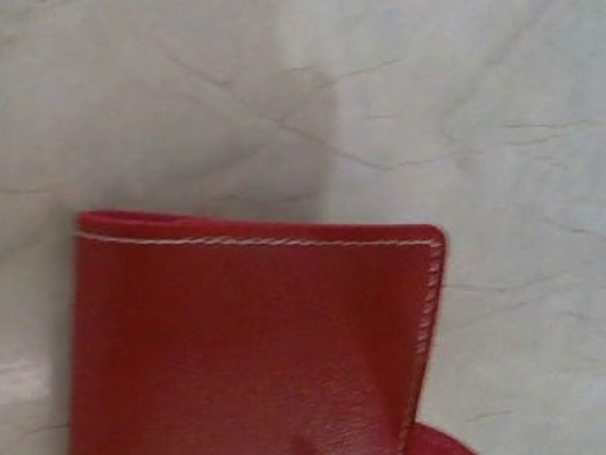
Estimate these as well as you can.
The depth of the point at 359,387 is 13.1 cm.
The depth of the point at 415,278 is 13.2 cm.
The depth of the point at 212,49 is 12.3 cm.
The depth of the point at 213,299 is 11.2 cm.
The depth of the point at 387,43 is 14.4 cm.
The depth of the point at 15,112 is 10.6 cm.
